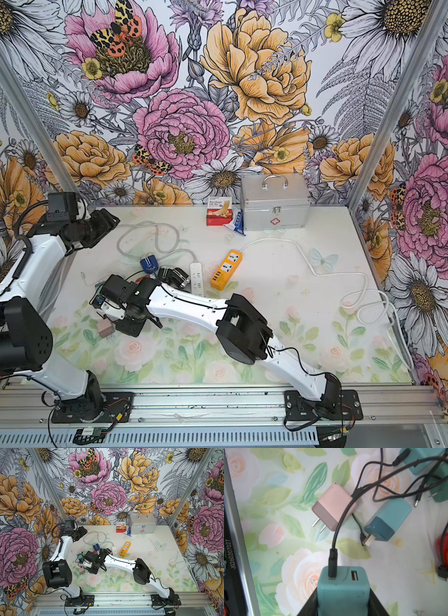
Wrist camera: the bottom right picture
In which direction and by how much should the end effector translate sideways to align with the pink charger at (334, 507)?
Left: 1 cm.
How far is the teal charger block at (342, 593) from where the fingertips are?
3 cm.
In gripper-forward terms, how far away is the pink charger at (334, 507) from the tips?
5 cm.
